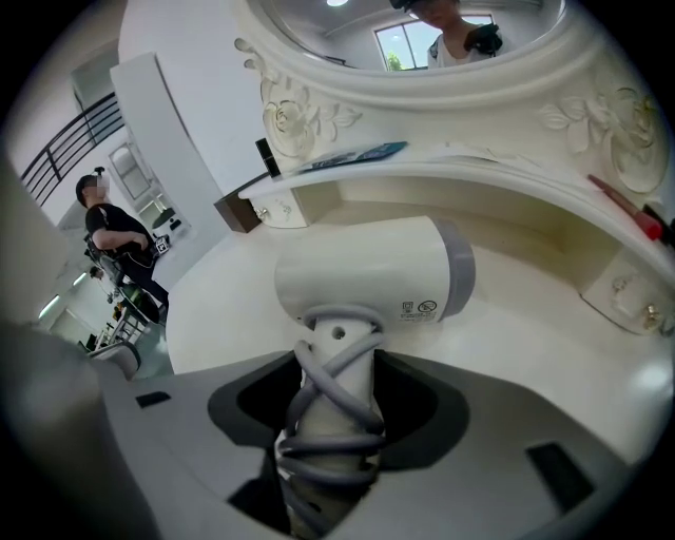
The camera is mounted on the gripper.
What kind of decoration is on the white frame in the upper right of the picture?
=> It has raised, carved flowers and leaves.
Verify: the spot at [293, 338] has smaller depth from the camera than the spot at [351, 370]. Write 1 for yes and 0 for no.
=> 0
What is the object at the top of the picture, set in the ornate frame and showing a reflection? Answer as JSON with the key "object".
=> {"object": "mirror"}
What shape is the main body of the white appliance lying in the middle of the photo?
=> Roughly a cylinder
